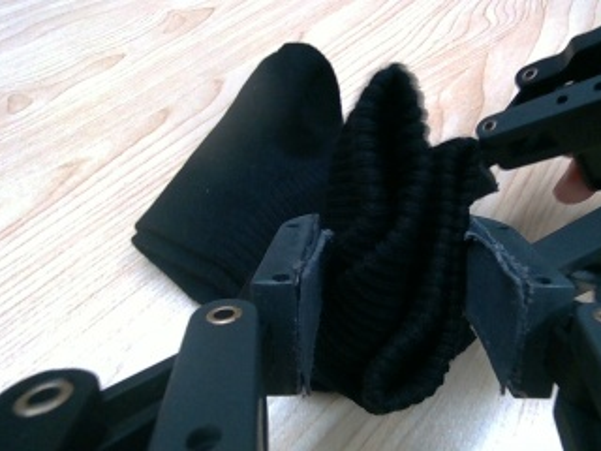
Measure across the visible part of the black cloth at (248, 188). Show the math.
Real size ≈ 10.1 cm
Edge pixels: (176, 283), (335, 76)
Apparent size = √((335 - 176)² + (283 - 76)²) = 261 px
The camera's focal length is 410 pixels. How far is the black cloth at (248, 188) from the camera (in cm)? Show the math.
Distance from the camera = focal length · real size / apparent size = 410 · 10.1 / 261 = 15.9 cm
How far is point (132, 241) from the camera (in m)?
0.149
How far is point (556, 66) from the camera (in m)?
0.130
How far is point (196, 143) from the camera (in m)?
0.191
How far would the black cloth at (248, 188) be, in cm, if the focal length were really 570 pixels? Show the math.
Distance from the camera = focal length · real size / apparent size = 570 · 10.1 / 261 = 22.1 cm
